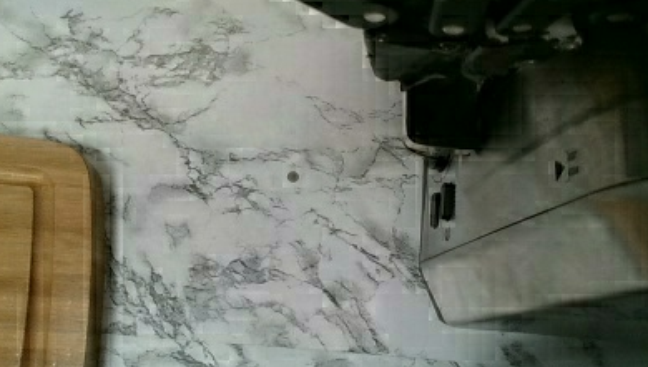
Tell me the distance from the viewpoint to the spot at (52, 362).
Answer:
0.221 metres
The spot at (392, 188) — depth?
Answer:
0.279 metres
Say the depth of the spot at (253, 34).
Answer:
0.295 metres
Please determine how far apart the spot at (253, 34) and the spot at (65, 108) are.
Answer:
0.108 metres
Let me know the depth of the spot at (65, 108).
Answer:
0.272 metres
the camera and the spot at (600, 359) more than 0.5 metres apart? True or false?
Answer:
False
